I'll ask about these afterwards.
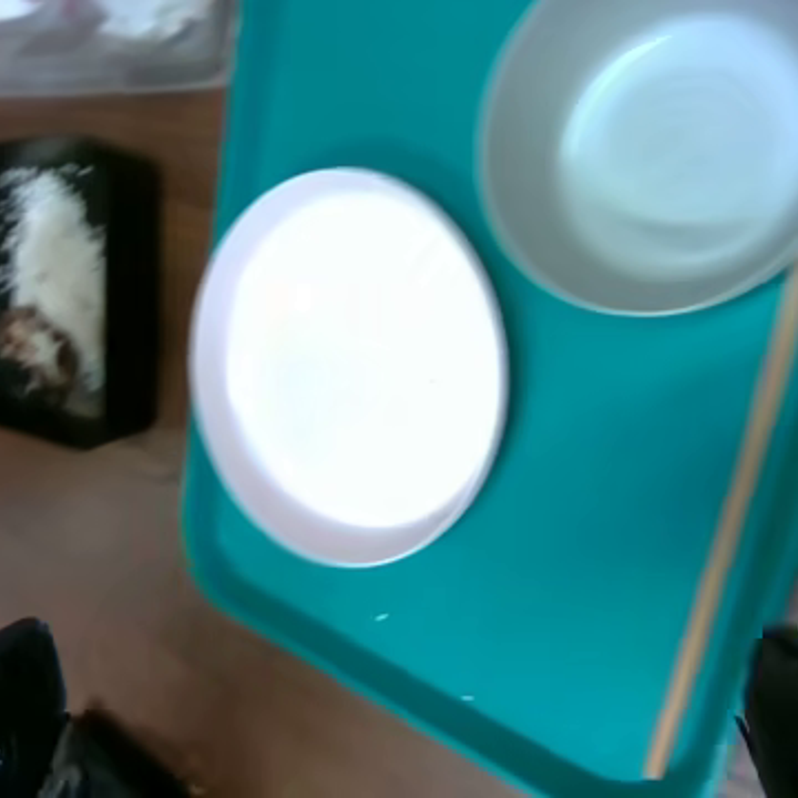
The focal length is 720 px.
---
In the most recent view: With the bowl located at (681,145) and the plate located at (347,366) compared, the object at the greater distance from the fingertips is the plate.
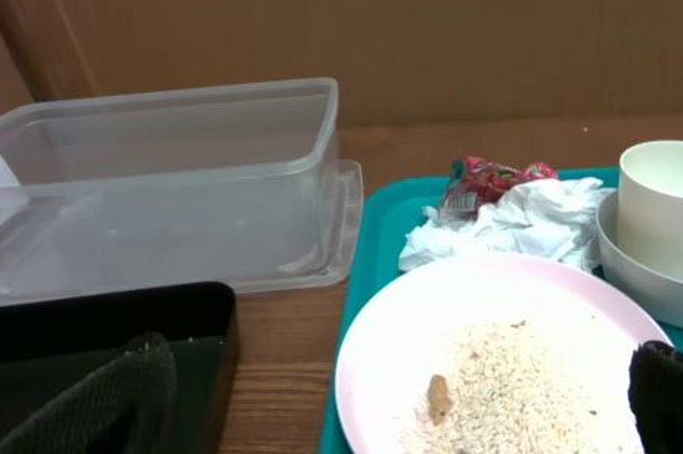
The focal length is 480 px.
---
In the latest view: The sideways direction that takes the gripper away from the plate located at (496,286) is left.
